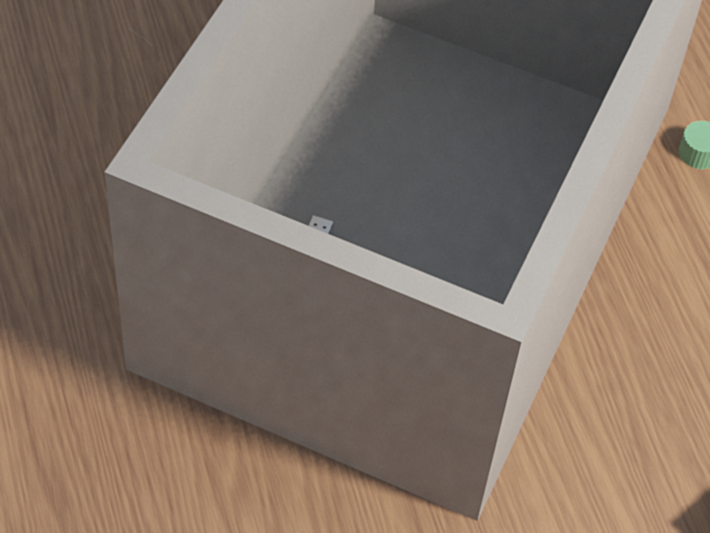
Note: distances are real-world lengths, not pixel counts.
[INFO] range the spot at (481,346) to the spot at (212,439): 19.9 cm
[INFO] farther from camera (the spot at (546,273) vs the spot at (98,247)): The spot at (98,247)
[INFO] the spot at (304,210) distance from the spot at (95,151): 12.7 cm
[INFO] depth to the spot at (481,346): 75.4 cm
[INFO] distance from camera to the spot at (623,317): 95.2 cm
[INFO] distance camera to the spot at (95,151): 99.7 cm
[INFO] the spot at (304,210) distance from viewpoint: 97.7 cm
